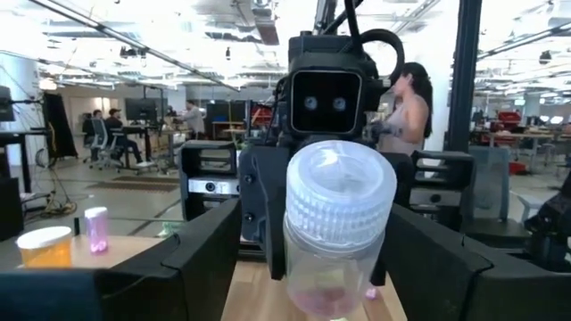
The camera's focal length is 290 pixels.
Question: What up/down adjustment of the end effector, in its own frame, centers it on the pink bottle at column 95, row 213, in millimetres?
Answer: 152 mm down

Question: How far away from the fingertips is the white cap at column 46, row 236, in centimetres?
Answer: 35.1 cm

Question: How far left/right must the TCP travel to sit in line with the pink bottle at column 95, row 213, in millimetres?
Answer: 285 mm to the left

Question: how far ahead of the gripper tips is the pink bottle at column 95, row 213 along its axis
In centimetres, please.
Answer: 26.2 cm

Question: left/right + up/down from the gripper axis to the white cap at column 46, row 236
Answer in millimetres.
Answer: 277 mm to the left / 129 mm down

